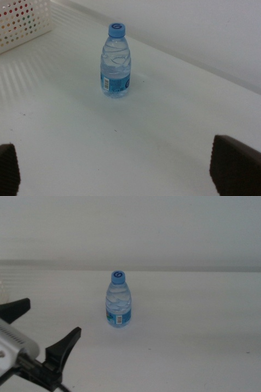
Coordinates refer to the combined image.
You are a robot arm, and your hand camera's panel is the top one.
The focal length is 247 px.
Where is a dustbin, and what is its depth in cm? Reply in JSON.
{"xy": [12, 26], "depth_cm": 67.0}
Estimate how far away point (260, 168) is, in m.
0.083
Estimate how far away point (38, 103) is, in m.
0.555
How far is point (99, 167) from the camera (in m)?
0.448
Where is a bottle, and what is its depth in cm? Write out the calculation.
Location: (115, 61)
Endpoints: (100, 60), (131, 60)
Span in pixels = 131 − 100 = 31 px
Real span ≈ 6.3 cm
Depth = focal length × real span ÷ span in pixels = 247 × 6.3 ÷ 31 = 50.2 cm
